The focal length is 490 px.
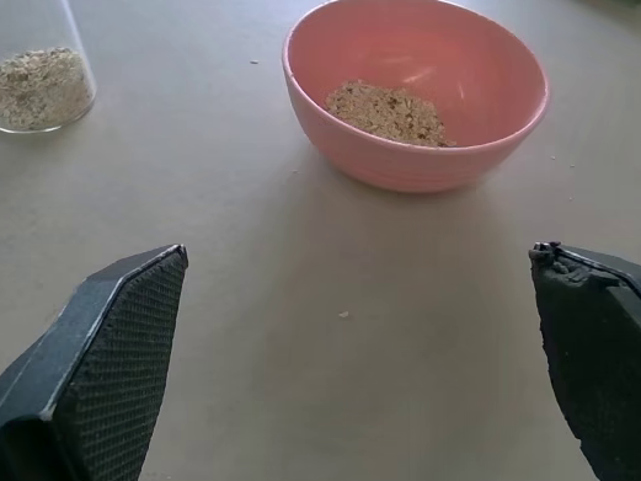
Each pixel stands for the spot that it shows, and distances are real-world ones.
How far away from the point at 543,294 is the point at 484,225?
0.16 metres

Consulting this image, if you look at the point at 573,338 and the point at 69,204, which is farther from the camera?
the point at 69,204

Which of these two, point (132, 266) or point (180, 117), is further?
point (180, 117)

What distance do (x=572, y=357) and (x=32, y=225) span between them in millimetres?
236

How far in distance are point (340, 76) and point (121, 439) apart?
239 mm

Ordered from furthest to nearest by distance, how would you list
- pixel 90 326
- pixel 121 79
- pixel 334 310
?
1. pixel 121 79
2. pixel 334 310
3. pixel 90 326

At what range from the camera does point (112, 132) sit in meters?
0.27

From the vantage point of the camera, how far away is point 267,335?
20.4 cm

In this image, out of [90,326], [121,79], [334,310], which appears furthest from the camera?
[121,79]

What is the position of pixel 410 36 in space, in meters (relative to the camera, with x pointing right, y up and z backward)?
(0.051, 0.114, -0.271)

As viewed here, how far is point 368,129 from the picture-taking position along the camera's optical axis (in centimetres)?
26.1

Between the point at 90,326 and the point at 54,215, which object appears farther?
the point at 54,215

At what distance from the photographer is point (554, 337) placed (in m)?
0.09

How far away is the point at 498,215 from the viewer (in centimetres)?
25.0

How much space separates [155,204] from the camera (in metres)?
0.24

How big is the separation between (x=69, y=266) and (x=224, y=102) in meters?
0.13

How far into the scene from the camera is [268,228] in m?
0.24

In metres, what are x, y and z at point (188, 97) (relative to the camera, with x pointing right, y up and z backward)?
(-0.080, 0.086, -0.294)

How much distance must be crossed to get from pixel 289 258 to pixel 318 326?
37mm

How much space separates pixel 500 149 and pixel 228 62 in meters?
0.20

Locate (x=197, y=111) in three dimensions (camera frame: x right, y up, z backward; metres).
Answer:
(-0.072, 0.076, -0.287)

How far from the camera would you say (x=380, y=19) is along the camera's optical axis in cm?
26.3

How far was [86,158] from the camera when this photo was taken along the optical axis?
259mm
